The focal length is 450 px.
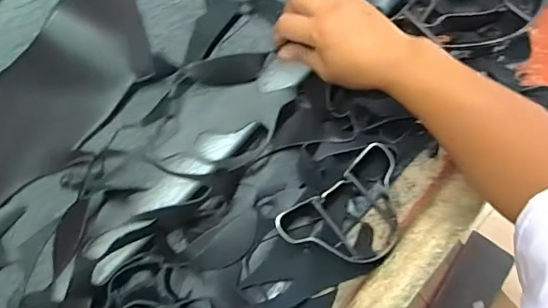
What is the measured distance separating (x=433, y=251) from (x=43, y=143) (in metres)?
0.391

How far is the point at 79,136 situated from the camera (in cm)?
44.3

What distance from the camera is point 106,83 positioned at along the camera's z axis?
0.448 meters

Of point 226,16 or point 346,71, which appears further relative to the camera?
point 226,16

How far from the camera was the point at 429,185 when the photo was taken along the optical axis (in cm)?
48.2

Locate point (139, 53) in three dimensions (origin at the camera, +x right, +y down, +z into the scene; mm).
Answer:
(-140, -104, 466)

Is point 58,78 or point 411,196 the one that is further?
point 411,196

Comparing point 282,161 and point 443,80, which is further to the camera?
point 282,161

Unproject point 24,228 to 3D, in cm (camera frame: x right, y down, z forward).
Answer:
(-23.5, 7.1, 42.4)

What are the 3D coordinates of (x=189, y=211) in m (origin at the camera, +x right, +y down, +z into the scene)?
(-0.085, 0.058, 0.454)

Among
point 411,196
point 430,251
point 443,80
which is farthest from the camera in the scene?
point 411,196

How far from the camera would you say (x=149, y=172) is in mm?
440

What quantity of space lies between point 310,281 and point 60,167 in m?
0.270

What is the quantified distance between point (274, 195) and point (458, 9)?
0.309m

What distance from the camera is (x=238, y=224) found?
472 mm

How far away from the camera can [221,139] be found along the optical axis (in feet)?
1.510

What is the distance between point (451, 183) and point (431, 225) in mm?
49

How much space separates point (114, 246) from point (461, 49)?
1.358 feet

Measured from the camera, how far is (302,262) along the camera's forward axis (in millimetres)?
446

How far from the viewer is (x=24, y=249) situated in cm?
42.1

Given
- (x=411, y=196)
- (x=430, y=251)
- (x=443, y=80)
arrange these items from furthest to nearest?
(x=411, y=196)
(x=430, y=251)
(x=443, y=80)

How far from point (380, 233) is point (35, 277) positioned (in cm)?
33.9

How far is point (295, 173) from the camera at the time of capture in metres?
0.489
